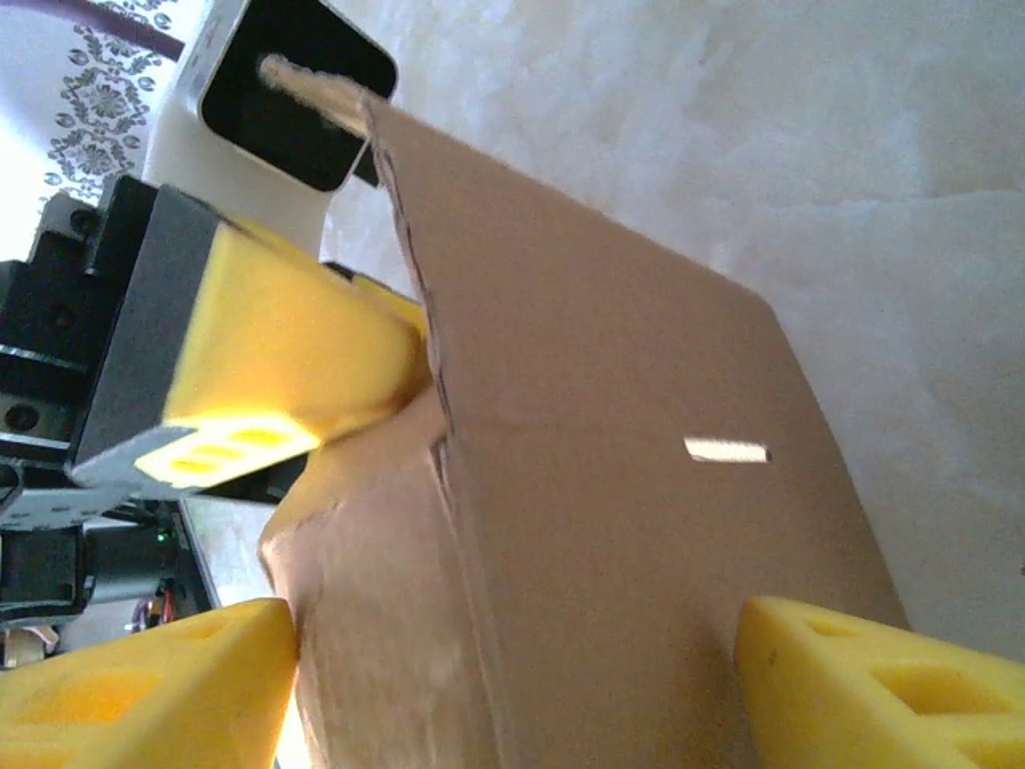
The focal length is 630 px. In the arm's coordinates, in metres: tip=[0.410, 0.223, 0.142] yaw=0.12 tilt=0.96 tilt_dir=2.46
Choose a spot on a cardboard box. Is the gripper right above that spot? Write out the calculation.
Cardboard box: at (514, 569)
Going straight down, the gripper lands at: (517, 629)
Offset right in the picture ≈ 0.013 m
Offset up in the picture ≈ 0.010 m
Picture right, in the arm's axes = (cos(yaw), sin(yaw)) = (cos(0.12), sin(0.12)) = (0.993, 0.120)
Picture up, in the arm's axes = (-sin(yaw), cos(yaw)) = (-0.120, 0.993)
Move = offset right * picture right + offset up * picture up = 0.013 * (0.993, 0.120) + 0.010 * (-0.120, 0.993) = (0.012, 0.011) m
Target = tip + move = (0.410, 0.223) + (0.012, 0.011) = (0.422, 0.234) m
Length of the move = sqrt(0.012^2 + 0.011^2) = 0.016 m
Lined up (within 0.02 m)? 0.016 < 0.02, so yes
